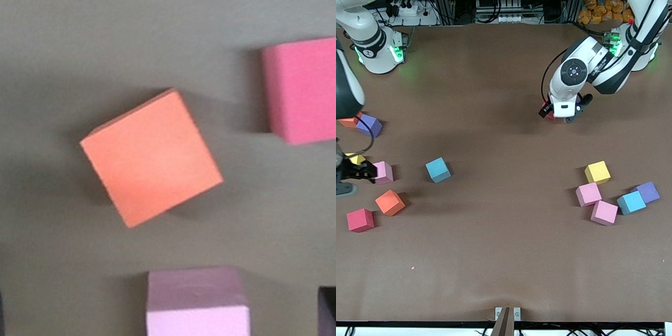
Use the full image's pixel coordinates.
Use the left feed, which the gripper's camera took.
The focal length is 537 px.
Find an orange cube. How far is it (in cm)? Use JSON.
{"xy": [152, 157], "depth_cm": 30.1}
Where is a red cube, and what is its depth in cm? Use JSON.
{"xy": [327, 86], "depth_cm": 30.5}
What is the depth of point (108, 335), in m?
0.372
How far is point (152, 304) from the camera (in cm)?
31.7
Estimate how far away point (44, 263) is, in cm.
36.7
